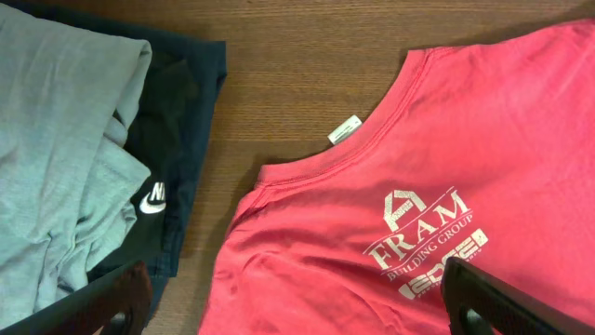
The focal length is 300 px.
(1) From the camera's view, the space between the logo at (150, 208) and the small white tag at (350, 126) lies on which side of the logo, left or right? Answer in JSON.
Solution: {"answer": "right"}
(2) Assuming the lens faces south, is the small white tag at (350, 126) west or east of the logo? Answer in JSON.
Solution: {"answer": "west"}
